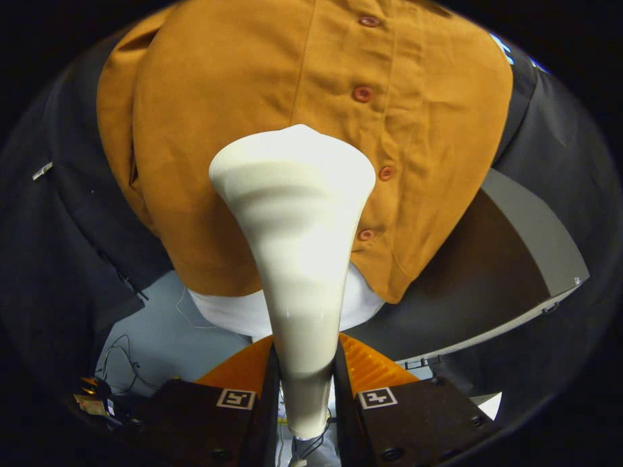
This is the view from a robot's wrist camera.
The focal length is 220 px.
Query: Given the spot at x=152, y=276 and the spot at x=201, y=181, return the one farther from the camera.
Result: The spot at x=152, y=276.
Query: Given the spot at x=191, y=251 and the spot at x=345, y=93, return the one farther from the camera.
Result: The spot at x=191, y=251.
Query: Given the spot at x=171, y=226 and the spot at x=156, y=129, return the one farther from the camera.
Result: The spot at x=171, y=226.
Query: Checking: how far is the spot at x=152, y=276 from the spot at x=191, y=251, in mm? Roughly is fine. Say it as you would aloud.
Result: One thousand two hundred six millimetres.
Query: Distance of the spot at x=412, y=217 from camera < 400 millimetres? (yes/no)
Result: Yes.
Query: how far between the spot at x=345, y=93 and the spot at x=171, y=226
I need it in mm. Roughly is fine. Say it as you would aloud.
Result: Two hundred six millimetres.
Query: Straight-line distance, the spot at x=201, y=181 to the spot at x=412, y=217, in mm? Roughly is fine. Say it as you would aloud.
Result: Two hundred two millimetres.
